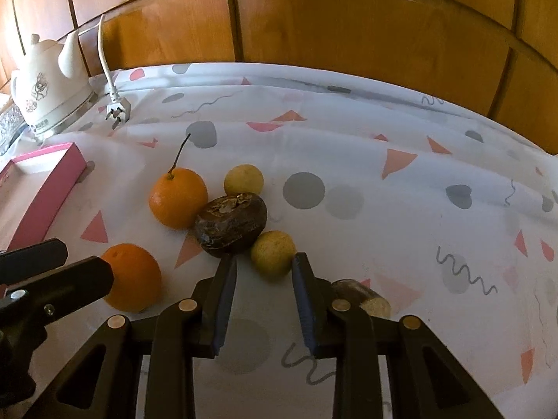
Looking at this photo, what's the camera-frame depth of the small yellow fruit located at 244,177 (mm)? 160 mm
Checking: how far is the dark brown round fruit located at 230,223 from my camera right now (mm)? 127 mm
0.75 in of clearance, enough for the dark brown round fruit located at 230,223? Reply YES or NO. NO
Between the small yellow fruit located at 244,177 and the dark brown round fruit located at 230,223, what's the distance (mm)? 42 mm
